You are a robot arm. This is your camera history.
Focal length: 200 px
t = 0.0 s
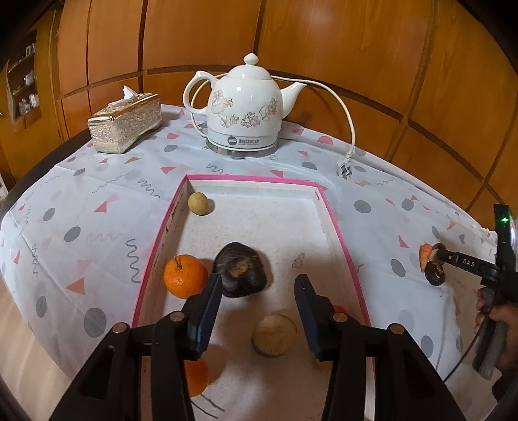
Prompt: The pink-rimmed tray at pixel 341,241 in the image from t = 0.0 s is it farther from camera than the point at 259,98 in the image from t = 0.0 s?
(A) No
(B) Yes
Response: A

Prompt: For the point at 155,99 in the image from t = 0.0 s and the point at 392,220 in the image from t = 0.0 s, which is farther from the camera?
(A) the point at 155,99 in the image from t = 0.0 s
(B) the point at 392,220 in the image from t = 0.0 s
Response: A

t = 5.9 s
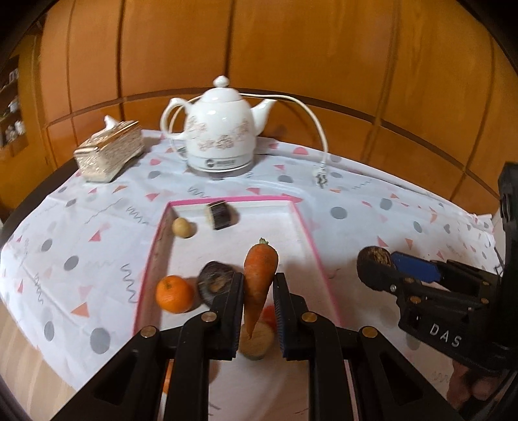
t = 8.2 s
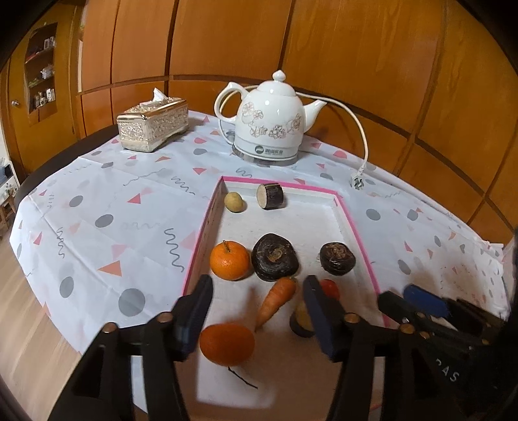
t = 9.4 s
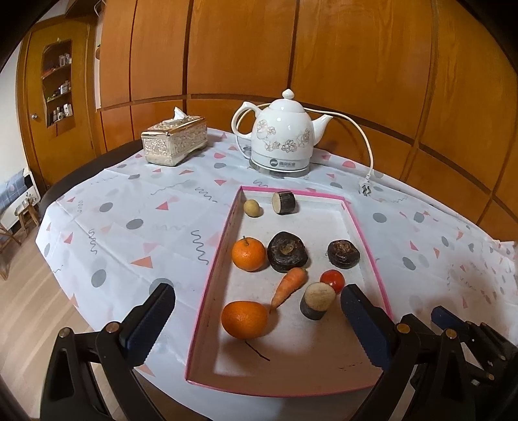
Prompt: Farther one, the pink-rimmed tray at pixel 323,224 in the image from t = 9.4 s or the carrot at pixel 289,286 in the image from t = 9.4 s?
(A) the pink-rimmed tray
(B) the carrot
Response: A

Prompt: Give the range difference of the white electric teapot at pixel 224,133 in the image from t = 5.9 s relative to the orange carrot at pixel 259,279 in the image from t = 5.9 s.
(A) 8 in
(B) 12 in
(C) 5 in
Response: A

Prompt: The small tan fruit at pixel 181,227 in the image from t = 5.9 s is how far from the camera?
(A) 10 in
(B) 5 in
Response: A

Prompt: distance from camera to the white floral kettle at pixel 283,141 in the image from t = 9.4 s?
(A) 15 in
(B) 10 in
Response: A

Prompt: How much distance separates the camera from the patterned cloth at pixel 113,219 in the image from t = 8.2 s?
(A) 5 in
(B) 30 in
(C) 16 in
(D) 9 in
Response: D

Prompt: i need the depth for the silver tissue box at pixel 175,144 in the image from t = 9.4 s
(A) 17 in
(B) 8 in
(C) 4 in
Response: A

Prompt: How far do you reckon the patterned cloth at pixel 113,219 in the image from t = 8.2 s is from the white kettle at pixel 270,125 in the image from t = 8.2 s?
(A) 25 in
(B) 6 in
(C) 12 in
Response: C

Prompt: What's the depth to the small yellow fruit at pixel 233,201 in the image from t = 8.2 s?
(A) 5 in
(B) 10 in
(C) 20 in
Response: B

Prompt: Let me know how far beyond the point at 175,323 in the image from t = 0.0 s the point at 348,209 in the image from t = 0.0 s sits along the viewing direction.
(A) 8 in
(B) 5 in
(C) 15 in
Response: A

